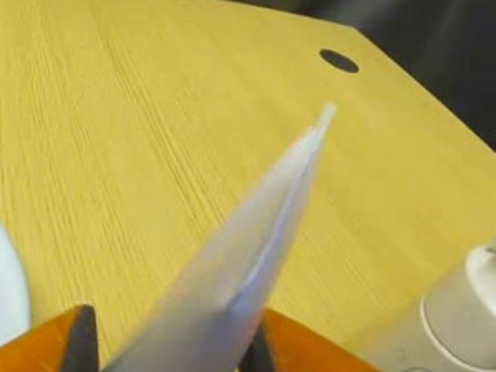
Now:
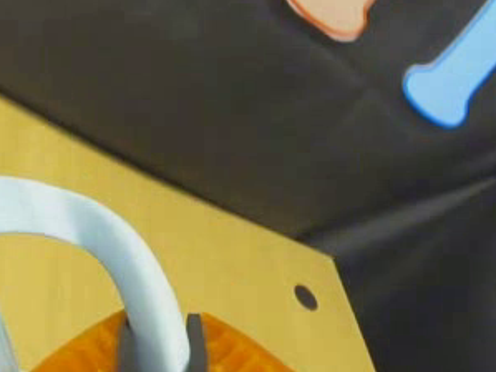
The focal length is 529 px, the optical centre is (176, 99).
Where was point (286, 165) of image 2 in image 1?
out of view
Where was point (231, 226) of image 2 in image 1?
[214, 15]
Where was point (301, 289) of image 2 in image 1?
[328, 53]
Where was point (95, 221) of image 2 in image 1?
moved
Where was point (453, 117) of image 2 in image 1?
out of view
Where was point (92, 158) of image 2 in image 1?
out of view
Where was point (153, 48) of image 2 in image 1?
out of view
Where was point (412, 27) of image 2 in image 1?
out of view
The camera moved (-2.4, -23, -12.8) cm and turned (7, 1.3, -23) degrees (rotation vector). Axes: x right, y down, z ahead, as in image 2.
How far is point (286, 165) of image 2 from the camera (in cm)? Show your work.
Same point in image 1: out of view, so can't triangulate
Depth by eye ≈ 72.6 cm
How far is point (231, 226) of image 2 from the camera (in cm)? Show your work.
Same point in image 1: (214, 15)
Lens distortion: too large to triangulate
Depth by eye ≈ 76.5 cm
